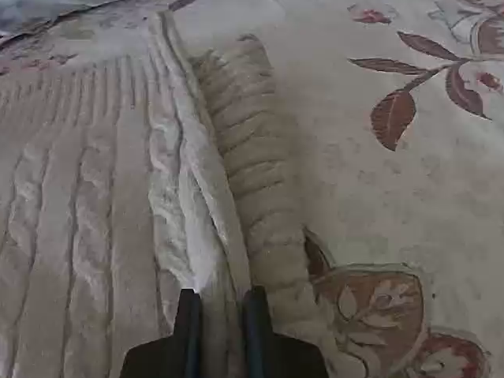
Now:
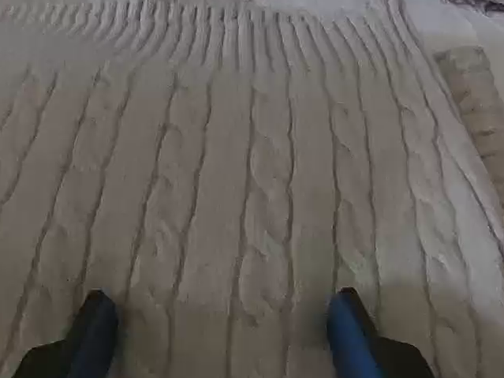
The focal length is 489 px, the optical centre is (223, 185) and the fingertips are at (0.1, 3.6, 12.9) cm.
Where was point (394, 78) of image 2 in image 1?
[150, 101]
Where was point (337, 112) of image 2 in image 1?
[88, 153]
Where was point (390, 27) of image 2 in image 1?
[155, 50]
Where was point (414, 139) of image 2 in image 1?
[157, 155]
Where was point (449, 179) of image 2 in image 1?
[178, 184]
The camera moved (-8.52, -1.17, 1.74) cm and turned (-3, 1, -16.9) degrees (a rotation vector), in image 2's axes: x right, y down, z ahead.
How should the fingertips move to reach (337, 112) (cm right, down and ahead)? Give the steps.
Same point in image 1: (88, 153)
Lens distortion: small
Corrected for the turn = (88, 153) rotated by (3, -1, 16.9) degrees = (97, 88)
Disparity in x = 97 − 337 = -240 px
Pixels from centre = 97 − 223 = -126 px
Depth = (focal length × move right − pixels from centre × move ahead) ÷ disparity = (489 × (-8.52) − (-126) × 1.74) ÷ (-240) = (-4166.28 − (-219.24)) ÷ (-240) = -3947.04 ÷ (-240) = 16.4 cm
Right of the camera = (x − centre x) × depth ÷ focal length = (337 − 223) × 16.4 ÷ 489 = 3.8 cm
Down from the camera = (y − centre y) × depth ÷ focal length = (112 − 185) × 16.4 ÷ 489 = -2.4 cm
From the fingertips = (right, down, depth) − fingertips = (3.8, -2.4, 16.4) − (0.1, 3.6, 12.9) = (3.7, -6.0, 3.5) cm
Would closing now pinch that exact spot? no
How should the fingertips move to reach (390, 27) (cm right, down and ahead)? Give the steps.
Same point in image 1: (155, 50)
Lens distortion: too large to triangulate
Estimated depth ≈ 19.9 cm
Right of the camera ≈ 7.4 cm
Down from the camera ≈ -7.0 cm
From the fingertips = (right, down, depth) − fingertips = (7.4, -7.0, 19.9) − (0.1, 3.6, 12.9) = (7.3, -10.6, 7.0) cm
Would closing now pinch that exact spot? no
